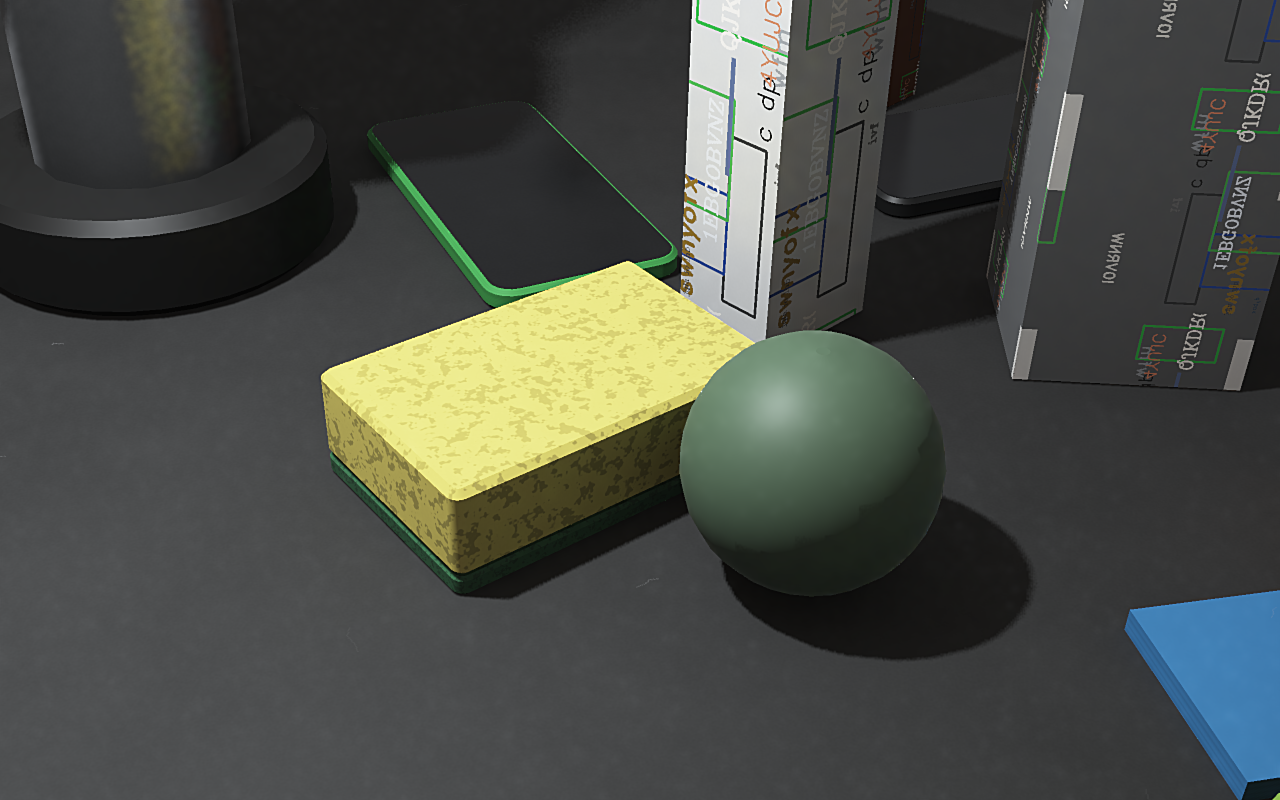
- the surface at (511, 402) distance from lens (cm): 41
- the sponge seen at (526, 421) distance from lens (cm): 40
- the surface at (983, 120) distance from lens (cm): 62
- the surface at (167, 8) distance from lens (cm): 47
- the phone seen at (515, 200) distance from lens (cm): 56
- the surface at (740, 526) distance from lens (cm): 36
